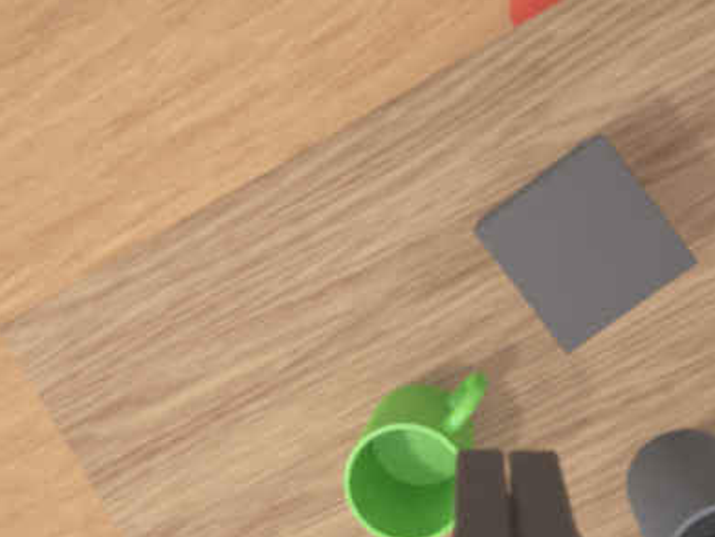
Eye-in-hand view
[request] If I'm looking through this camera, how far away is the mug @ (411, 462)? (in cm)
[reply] 49.0 cm
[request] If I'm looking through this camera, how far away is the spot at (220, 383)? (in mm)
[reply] 516 mm
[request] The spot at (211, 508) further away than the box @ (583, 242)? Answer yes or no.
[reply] Yes
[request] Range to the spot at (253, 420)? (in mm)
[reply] 515 mm
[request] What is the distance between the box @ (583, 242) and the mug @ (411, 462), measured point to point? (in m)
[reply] 0.220 m
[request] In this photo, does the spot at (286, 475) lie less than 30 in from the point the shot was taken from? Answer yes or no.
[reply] Yes
